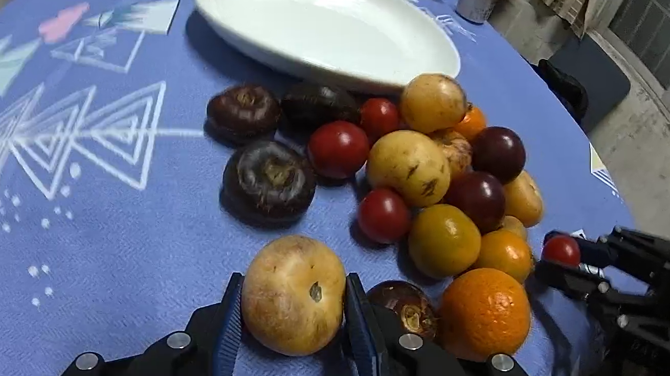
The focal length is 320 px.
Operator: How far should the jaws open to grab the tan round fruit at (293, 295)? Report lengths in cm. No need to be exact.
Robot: It measures about 4 centimetres.
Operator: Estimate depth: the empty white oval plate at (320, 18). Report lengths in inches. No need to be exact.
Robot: Close to 11 inches.
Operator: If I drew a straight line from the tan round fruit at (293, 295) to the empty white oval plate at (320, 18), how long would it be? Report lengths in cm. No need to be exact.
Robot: Straight line: 28 centimetres.
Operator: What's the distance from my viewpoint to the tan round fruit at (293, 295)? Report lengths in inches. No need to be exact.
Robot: The depth is 4 inches.
